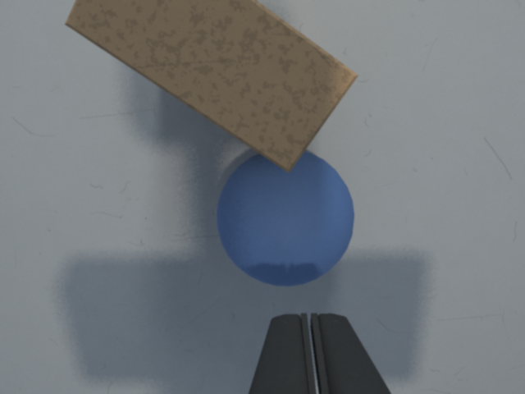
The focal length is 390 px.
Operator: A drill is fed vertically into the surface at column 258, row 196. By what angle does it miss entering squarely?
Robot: 39°
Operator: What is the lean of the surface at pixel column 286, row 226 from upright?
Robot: 80°
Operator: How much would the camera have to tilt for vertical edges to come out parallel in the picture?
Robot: 72°
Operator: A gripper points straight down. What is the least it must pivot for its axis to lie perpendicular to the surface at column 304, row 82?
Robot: 0°
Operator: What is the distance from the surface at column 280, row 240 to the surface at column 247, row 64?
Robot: 64 millimeters
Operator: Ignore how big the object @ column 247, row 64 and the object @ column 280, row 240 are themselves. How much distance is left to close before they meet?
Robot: 4 millimeters
